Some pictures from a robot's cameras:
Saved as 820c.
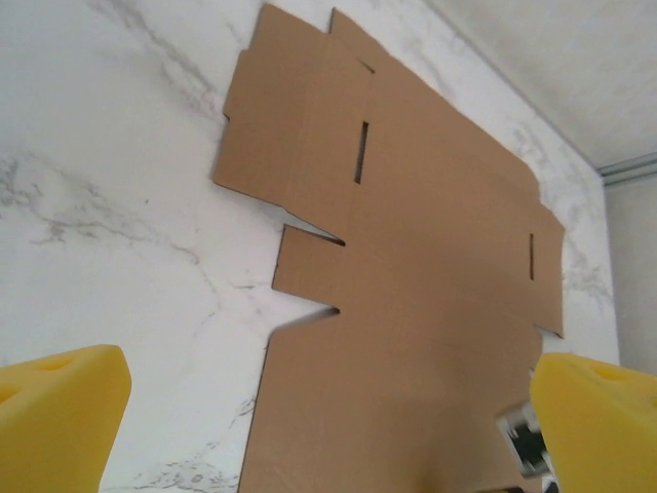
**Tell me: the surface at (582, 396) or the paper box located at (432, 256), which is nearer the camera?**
the surface at (582, 396)

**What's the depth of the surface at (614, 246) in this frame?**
72.9 cm

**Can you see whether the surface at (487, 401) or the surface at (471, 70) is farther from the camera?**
the surface at (471, 70)

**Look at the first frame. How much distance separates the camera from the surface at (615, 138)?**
67.6 cm

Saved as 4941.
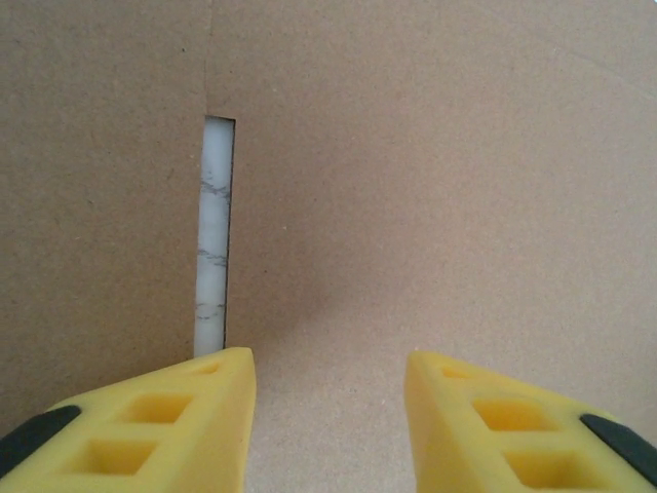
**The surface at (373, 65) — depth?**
11.3 cm

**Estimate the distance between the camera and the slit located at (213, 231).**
9.1 cm

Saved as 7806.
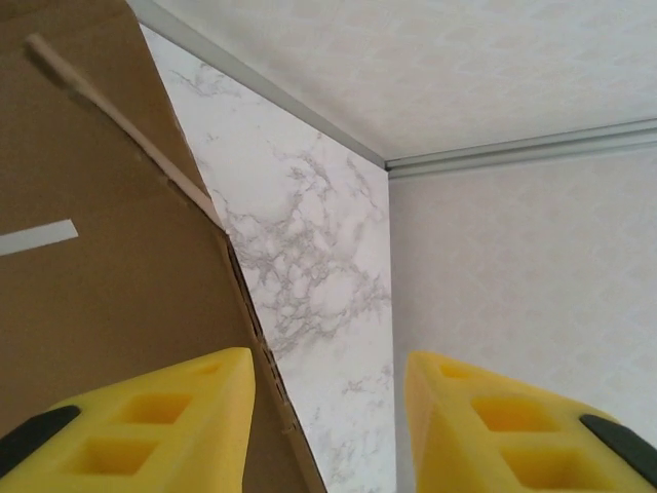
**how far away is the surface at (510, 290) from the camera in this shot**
68.2 cm

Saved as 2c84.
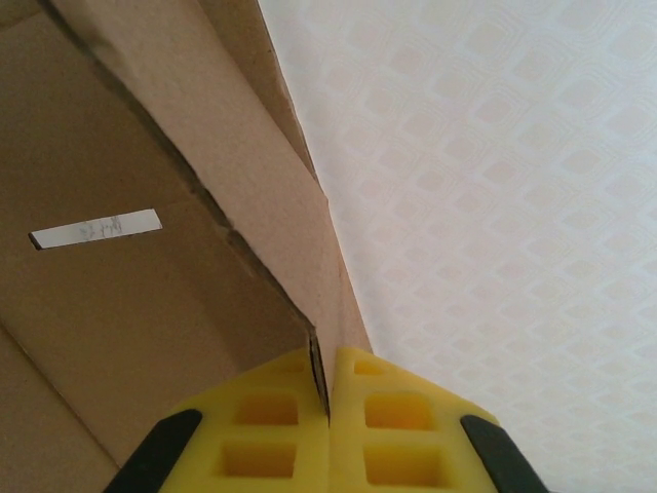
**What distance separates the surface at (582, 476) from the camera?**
63.9 cm

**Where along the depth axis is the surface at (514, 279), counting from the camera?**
47.3 cm

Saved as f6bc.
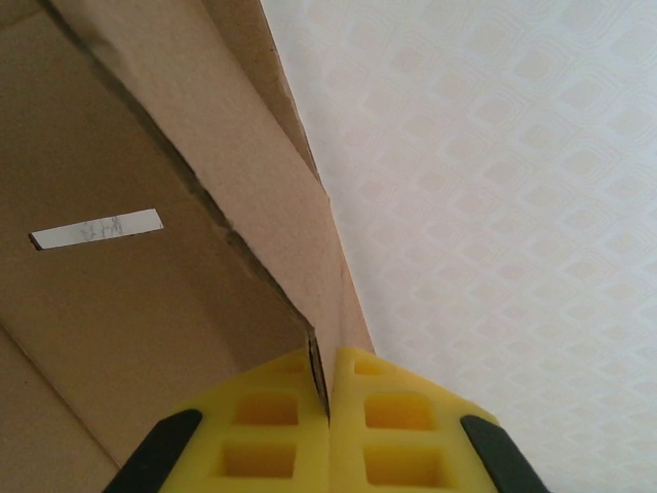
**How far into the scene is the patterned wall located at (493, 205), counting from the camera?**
43.1 cm

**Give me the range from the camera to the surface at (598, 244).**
41.4 cm

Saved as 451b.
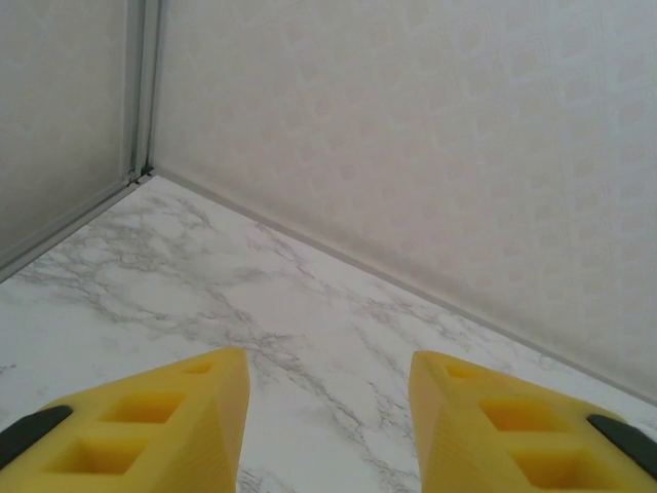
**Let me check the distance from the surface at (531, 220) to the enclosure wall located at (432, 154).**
16.1 cm

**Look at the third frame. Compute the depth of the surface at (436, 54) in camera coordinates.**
39.5 cm

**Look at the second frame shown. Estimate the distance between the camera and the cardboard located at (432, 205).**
12.9 cm

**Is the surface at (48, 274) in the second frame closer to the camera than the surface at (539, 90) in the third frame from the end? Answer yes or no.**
yes

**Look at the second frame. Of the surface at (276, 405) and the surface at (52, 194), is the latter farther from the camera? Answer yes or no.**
no

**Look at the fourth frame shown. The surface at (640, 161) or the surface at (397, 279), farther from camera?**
the surface at (397, 279)

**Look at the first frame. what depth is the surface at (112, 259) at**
20.6 cm

